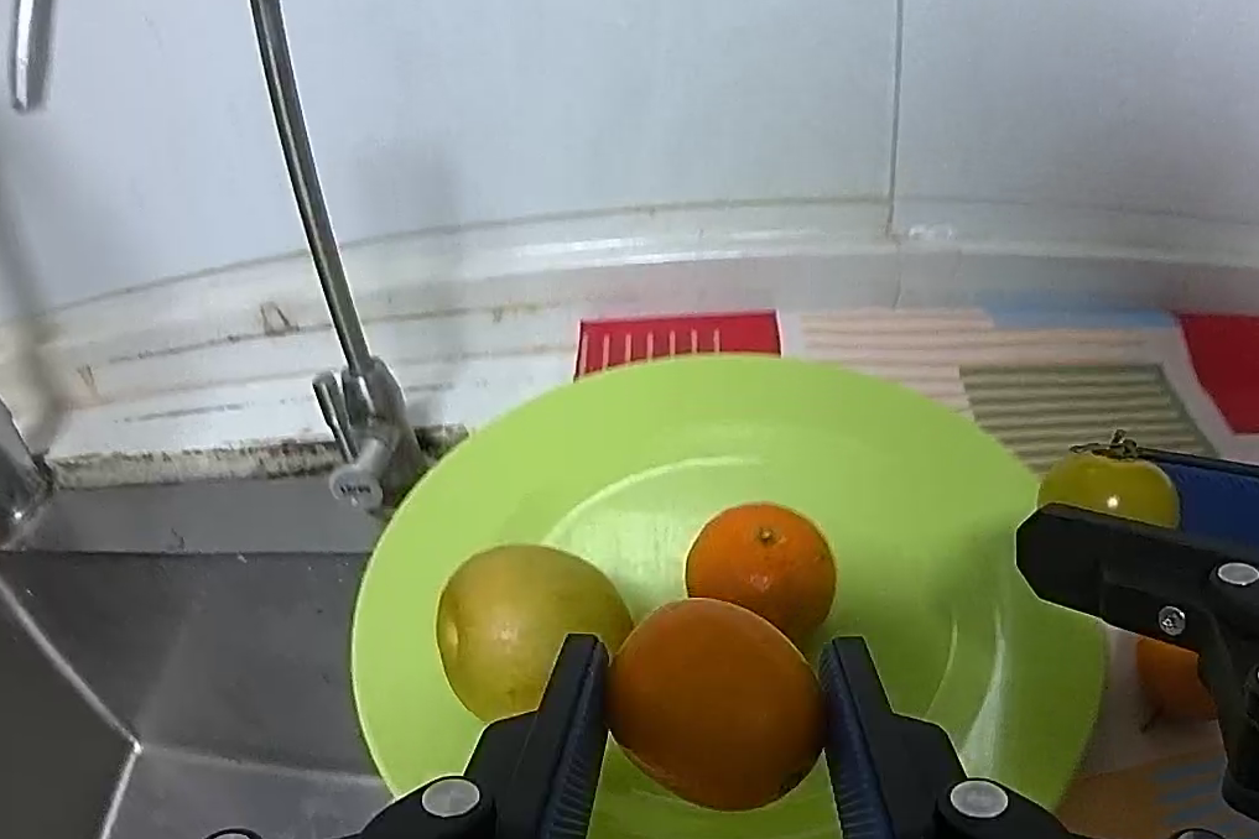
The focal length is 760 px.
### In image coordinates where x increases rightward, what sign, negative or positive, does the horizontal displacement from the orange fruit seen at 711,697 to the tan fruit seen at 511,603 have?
negative

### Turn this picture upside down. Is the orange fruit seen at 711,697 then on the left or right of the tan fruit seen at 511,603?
left

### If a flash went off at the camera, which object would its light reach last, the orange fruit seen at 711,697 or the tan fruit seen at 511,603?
the tan fruit

